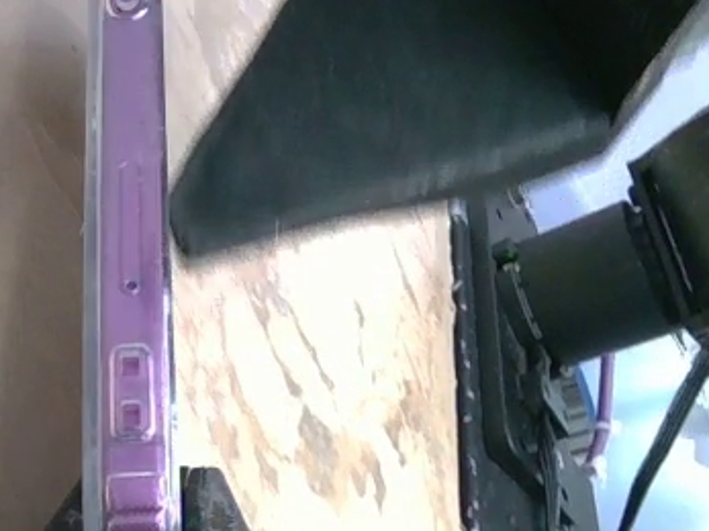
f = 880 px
the surface at column 197, row 444 z distance from camera	19.2 centimetres.
straight-line distance the surface at column 197, row 444 to the surface at column 311, row 309	8.2 centimetres.
the surface at column 334, row 454 range from camera	24.5 centimetres.
nearer to lens (the surface at column 250, row 219 / the surface at column 311, row 309)	The surface at column 250, row 219.
the surface at column 618, row 70 vs the surface at column 613, row 235 closest	The surface at column 618, row 70.
